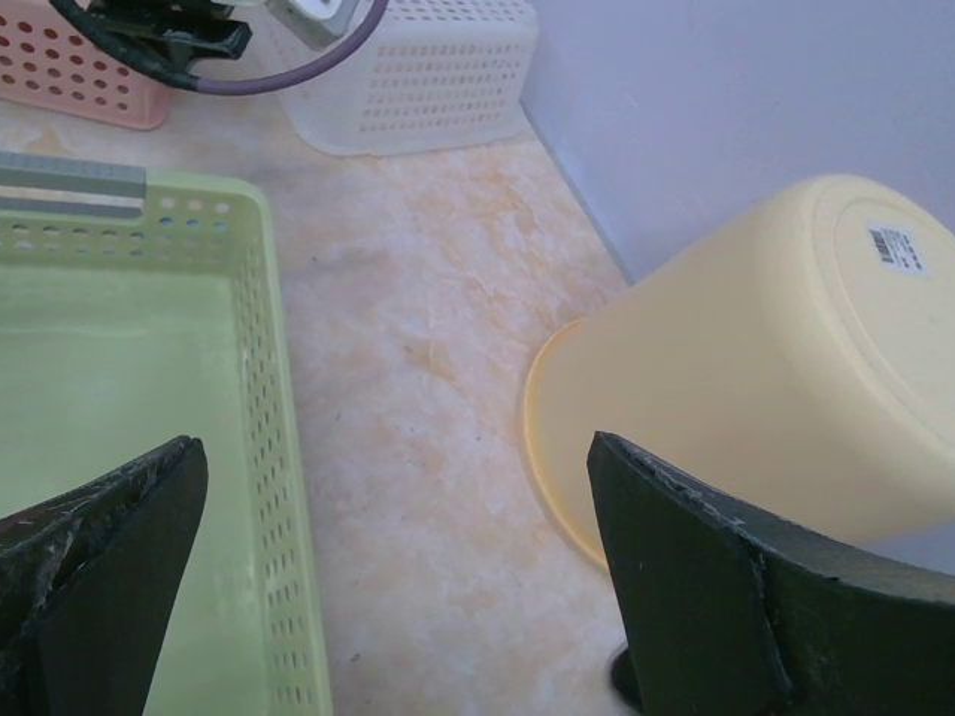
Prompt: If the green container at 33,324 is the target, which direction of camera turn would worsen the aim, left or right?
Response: Right

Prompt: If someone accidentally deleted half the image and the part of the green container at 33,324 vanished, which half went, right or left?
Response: Left

